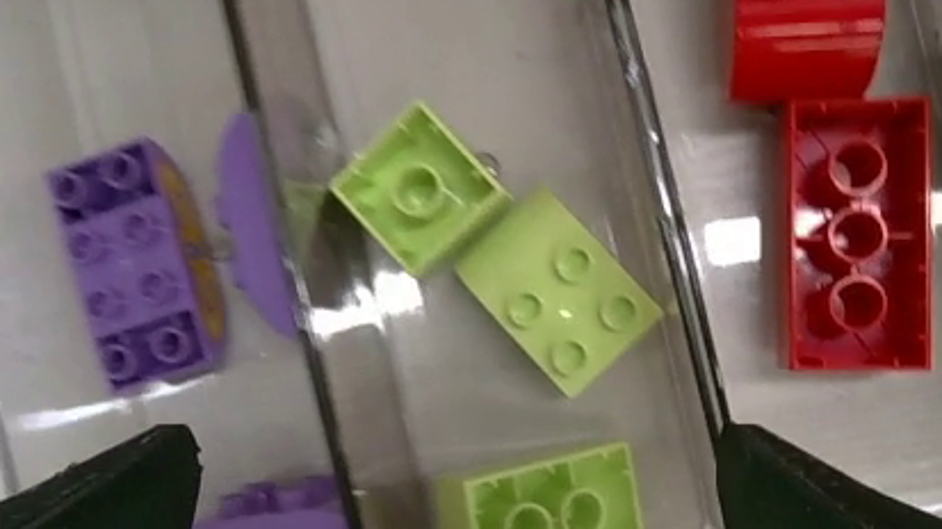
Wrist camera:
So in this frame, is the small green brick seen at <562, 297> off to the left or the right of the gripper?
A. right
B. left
A.
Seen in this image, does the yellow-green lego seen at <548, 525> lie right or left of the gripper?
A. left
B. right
B.
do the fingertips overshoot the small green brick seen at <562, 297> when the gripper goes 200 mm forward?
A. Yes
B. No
A.
